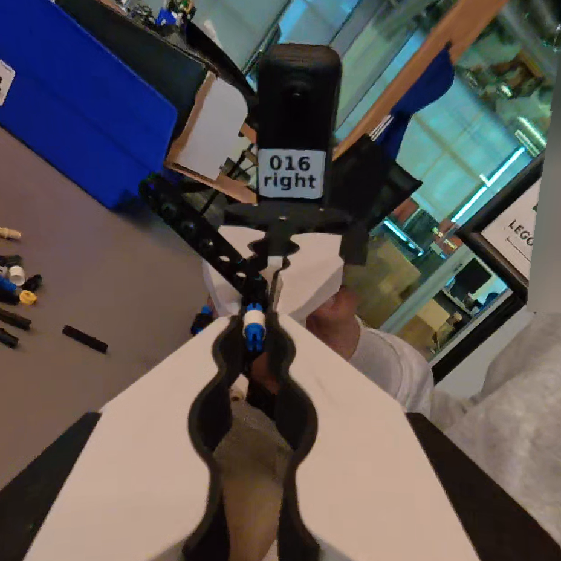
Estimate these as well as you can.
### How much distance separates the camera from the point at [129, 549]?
Somewhere near 6.2 cm.

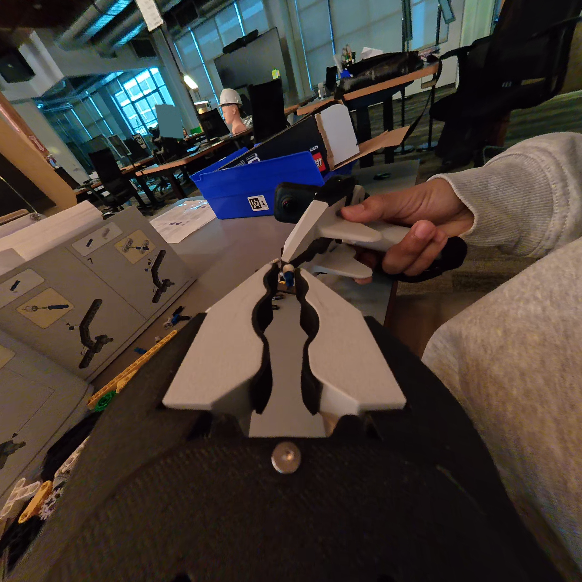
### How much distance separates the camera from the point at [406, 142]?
Somewhere near 301.1 cm.

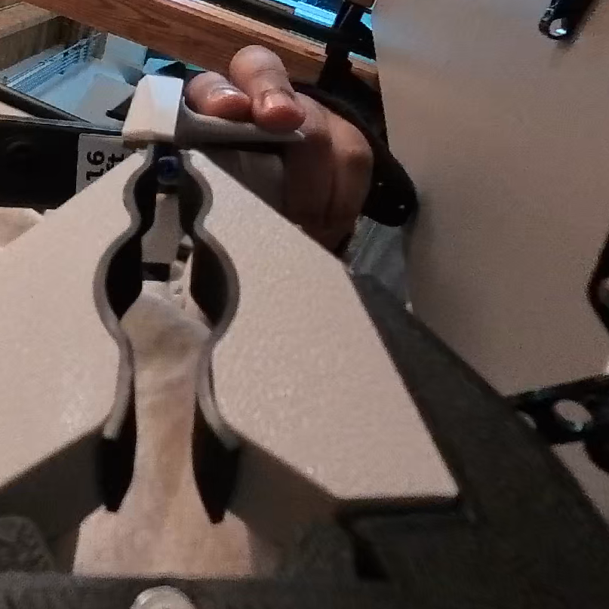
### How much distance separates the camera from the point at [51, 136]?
Somewhere near 26.8 cm.

